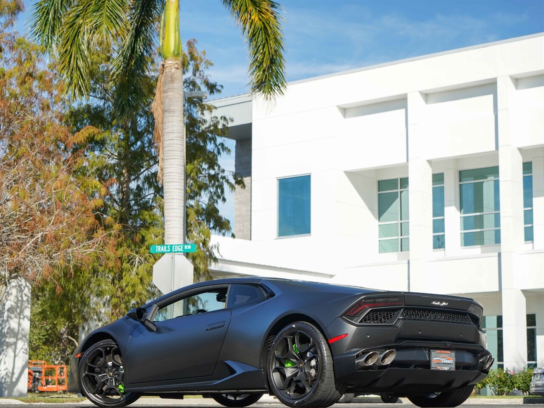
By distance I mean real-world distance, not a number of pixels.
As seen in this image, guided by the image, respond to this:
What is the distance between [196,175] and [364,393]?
1593cm

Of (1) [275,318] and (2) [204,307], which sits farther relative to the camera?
(2) [204,307]

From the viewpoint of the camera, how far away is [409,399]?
8.92 m

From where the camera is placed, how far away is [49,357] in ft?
152

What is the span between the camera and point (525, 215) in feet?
104

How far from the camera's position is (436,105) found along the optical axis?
105ft

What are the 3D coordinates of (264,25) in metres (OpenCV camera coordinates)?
(-0.16, -3.82, 18.53)

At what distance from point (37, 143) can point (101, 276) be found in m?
3.75

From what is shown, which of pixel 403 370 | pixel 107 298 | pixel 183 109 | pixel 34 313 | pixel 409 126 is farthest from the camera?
pixel 34 313

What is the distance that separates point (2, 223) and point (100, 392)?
902 centimetres

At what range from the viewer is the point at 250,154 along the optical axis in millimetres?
40438

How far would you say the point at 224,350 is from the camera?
8203 mm

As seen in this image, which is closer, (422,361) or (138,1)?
(422,361)

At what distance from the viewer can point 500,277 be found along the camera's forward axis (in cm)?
2958

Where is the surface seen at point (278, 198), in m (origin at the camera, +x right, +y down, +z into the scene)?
(0.27, -0.23, 35.22)

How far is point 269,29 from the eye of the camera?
730 inches

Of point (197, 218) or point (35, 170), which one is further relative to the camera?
point (197, 218)

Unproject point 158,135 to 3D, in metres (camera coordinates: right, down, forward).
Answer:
(-2.57, -1.55, 19.59)

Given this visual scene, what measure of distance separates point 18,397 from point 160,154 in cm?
656

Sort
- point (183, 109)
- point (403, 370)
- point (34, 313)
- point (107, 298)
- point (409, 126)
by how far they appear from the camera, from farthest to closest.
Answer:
point (34, 313), point (409, 126), point (107, 298), point (183, 109), point (403, 370)

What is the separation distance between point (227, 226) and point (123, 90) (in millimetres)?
5378

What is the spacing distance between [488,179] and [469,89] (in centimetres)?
354

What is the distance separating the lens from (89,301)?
2177 centimetres
